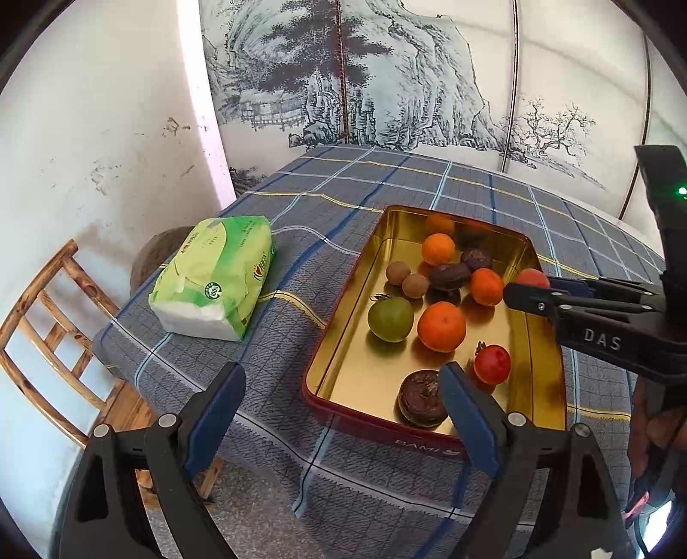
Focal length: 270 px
Prompt: Which of the small tan round fruit at pixel (416, 284) or the green tissue pack could be slid right, as the camera sees it, without getting any closer to the other?
Response: The small tan round fruit.

Prompt: Which way would you flick the green tissue pack, right or left from the camera's view, to shrink its gap to the green fruit at pixel (390, 317)?
Response: Right.

Prompt: Which of the green fruit at pixel (390, 317) or the green tissue pack would be the wrong answer to 'which is bigger in real life?'
Response: The green fruit.

